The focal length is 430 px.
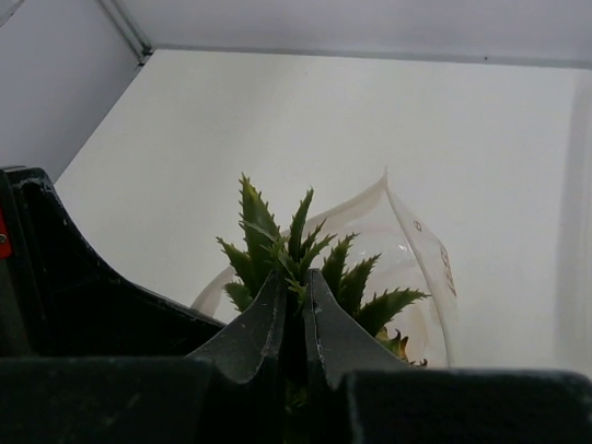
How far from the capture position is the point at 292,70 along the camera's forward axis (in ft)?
2.125

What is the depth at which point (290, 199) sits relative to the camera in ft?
1.691

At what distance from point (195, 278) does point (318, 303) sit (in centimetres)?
40.4

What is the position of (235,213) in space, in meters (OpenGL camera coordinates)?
(-0.073, 0.010, -0.527)

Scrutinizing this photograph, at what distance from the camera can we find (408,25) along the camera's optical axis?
0.566 meters

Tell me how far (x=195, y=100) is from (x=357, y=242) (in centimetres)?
37.7

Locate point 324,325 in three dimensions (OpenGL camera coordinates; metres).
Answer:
(0.006, -0.023, -0.095)

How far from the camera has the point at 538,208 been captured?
1.381 ft

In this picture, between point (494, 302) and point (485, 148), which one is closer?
point (494, 302)

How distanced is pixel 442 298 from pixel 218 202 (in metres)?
0.293

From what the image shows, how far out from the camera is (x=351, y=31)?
2.001 ft

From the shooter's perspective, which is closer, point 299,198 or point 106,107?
point 299,198

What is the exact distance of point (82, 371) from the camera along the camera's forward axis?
3.4 cm

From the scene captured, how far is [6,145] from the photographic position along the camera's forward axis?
2.167 ft

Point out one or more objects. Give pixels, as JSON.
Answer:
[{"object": "pineapple", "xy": [288, 244]}]

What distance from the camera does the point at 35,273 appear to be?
0.366ft

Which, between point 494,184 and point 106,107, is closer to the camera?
point 494,184

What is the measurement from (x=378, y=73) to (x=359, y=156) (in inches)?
5.94
